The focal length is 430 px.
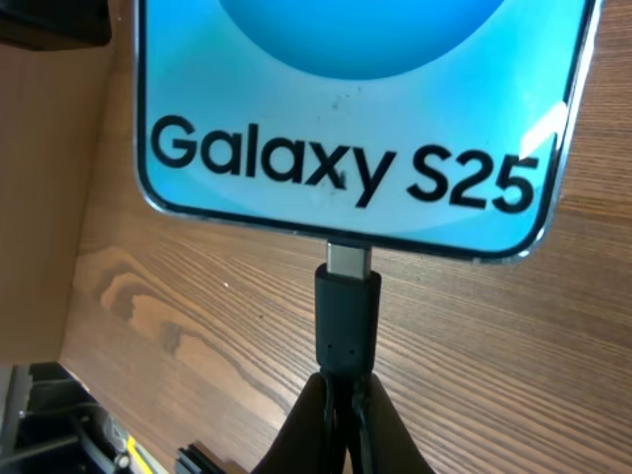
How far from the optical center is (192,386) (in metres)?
0.527

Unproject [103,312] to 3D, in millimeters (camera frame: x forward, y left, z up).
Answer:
(683, 328, -117)

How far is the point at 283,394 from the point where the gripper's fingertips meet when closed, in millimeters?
362

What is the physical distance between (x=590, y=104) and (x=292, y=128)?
297 mm

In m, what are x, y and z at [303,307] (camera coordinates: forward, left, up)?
(0.425, 0.012, -0.070)

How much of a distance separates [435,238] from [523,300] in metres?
0.271

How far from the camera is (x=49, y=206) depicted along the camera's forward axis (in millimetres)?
719

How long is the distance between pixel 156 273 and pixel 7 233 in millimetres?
277

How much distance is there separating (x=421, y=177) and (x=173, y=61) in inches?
1.62

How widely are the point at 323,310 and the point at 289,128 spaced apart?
37 millimetres

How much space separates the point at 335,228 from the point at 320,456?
0.034 metres

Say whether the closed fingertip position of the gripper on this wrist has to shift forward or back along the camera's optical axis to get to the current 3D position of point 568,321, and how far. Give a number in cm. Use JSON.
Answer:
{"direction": "forward", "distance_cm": 18.2}

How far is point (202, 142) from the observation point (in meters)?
0.067

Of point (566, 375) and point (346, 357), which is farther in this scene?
point (566, 375)

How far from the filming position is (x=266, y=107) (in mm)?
64

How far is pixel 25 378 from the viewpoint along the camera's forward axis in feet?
7.075

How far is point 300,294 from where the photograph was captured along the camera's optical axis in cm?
42.9

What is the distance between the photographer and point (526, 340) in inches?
11.53

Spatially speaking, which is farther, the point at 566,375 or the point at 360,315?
the point at 566,375

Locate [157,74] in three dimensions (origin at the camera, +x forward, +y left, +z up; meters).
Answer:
(0.066, 0.024, 0.025)

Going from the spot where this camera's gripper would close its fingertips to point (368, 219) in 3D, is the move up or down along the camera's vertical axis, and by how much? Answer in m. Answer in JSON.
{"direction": "up", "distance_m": 0.037}

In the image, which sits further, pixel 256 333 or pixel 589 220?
pixel 256 333

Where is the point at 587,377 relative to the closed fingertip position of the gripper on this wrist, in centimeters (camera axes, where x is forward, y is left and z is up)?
(17.2, -17.2, -5.8)

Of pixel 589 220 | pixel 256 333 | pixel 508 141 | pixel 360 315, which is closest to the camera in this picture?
pixel 508 141

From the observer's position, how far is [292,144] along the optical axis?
0.064 metres

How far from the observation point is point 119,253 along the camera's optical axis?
2.188ft

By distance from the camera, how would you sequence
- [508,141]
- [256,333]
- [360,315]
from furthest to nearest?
[256,333]
[360,315]
[508,141]
